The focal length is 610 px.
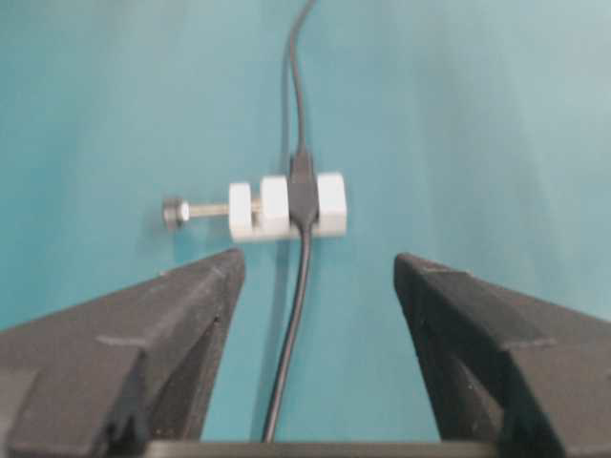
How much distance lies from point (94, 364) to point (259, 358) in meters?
0.25

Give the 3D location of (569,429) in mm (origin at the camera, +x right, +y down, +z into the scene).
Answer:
(29, 22, 64)

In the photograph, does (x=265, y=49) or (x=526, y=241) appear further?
(x=265, y=49)

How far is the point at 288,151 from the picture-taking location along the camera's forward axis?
39.4 centimetres

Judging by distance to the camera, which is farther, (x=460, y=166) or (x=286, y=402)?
(x=460, y=166)

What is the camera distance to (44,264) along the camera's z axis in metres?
0.36

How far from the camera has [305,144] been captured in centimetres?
39.0

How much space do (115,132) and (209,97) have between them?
68 millimetres

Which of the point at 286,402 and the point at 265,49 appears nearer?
the point at 286,402

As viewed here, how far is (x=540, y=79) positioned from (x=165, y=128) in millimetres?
262

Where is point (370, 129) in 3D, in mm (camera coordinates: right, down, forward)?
(49, -64, 402)

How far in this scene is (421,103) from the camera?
0.41 metres

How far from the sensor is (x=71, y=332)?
0.08 meters

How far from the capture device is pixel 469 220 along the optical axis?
1.189ft

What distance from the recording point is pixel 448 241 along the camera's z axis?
355 mm

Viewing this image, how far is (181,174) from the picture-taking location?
15.25 inches

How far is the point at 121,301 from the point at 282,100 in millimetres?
336

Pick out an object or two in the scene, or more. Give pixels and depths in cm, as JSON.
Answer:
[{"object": "connector", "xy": [303, 196], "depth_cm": 33.9}]
